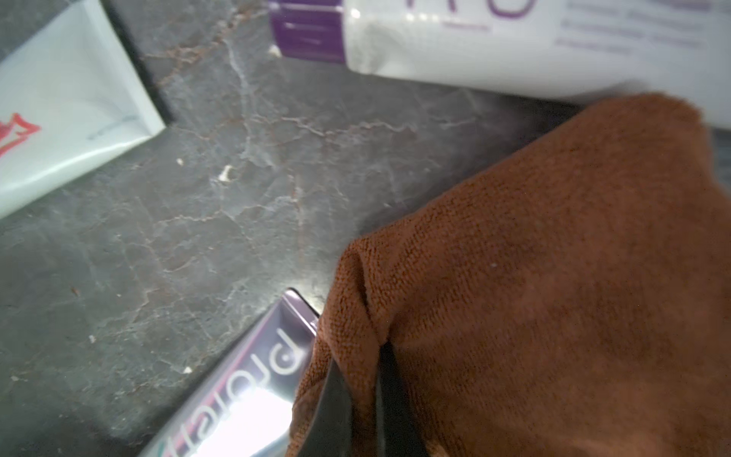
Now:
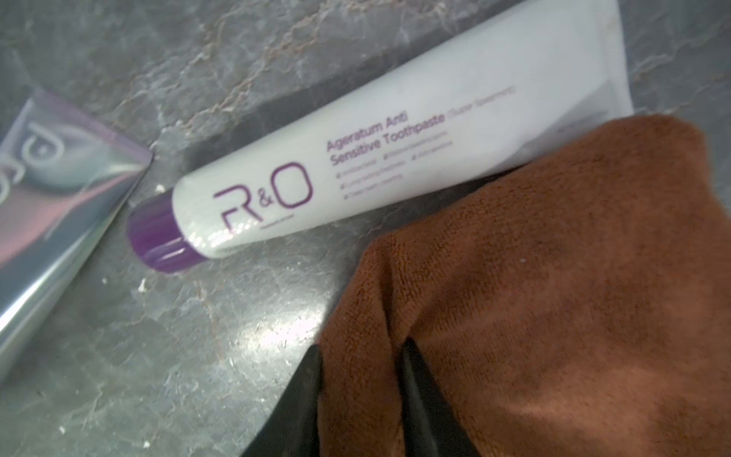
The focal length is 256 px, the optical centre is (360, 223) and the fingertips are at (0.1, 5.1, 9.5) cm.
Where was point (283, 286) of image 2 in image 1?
[399, 196]
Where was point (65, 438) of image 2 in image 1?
[93, 349]
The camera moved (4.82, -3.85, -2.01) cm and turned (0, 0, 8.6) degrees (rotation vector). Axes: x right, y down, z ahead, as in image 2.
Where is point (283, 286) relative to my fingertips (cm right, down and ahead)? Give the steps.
Same point in image 1: (399, 196)
Lens distortion: small
Corrected for the turn = (399, 196) rotated by (0, 0, -8.6) degrees = (395, 190)
Disparity in x = 395 - 283 = 112 px
Pixels from centre = 395 - 360 = 35 px
Depth = (focal length * move right - pixels from centre * move ahead) / disparity = (256 * 4.82 - 35 * (-2.01)) / 112 = (1233.92 - (-70.35)) / 112 = 1304.27 / 112 = 11.6 cm
Right of the camera ≈ -3.5 cm
Down from the camera ≈ 2.7 cm
From the fingertips = (right, down, depth) - fingertips = (-3.5, 2.7, 11.6) - (0.1, 5.1, 9.5) = (-3.6, -2.4, 2.1) cm
Is that point where the fingertips would close? no
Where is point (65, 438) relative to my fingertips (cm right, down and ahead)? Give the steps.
Same point in image 1: (93, 349)
Lens distortion: small
Corrected for the turn = (93, 349) rotated by (0, 0, -8.6) degrees = (115, 388)
Disparity in x = 115 - 65 = 50 px
Pixels from centre = 115 - 360 = -245 px
Depth = (focal length * move right - pixels from centre * move ahead) / disparity = (256 * 4.82 - (-245) * (-2.01)) / 50 = (1233.92 - 492.45) / 50 = 741.47 / 50 = 14.8 cm
Right of the camera ≈ -17.1 cm
Down from the camera ≈ 11.6 cm
From the fingertips = (right, down, depth) - fingertips = (-17.1, 11.6, 14.8) - (0.1, 5.1, 9.5) = (-17.2, 6.5, 5.3) cm
Is that point where the fingertips would close? no
